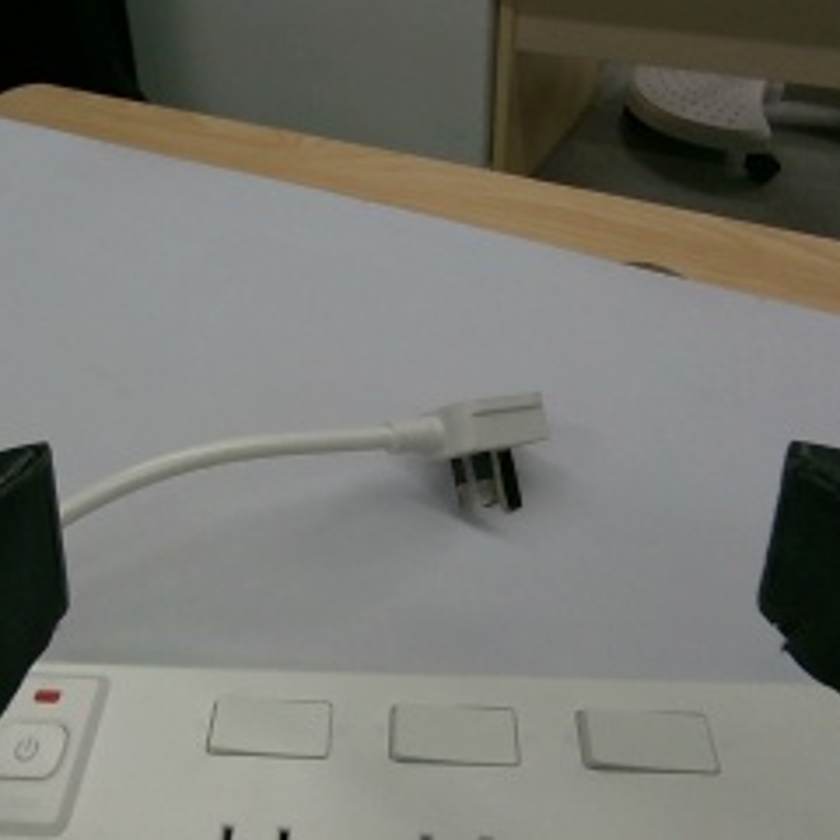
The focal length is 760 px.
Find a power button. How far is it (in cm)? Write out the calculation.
Location: (26, 750)
Edge pixels: (28, 722), (28, 778)
Span in pixels = 778 - 722 = 56 px
Real span ≈ 1.3 cm
Distance from the camera = focal length × real span / span in pixels = 760 × 1.3 / 56 = 17.6 cm
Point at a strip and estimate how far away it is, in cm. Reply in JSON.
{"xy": [428, 750], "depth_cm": 17.6}
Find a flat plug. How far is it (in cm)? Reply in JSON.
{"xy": [488, 435], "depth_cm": 23.5}
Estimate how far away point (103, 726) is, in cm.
18.6
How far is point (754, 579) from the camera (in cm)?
22.9
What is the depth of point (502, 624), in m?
0.23
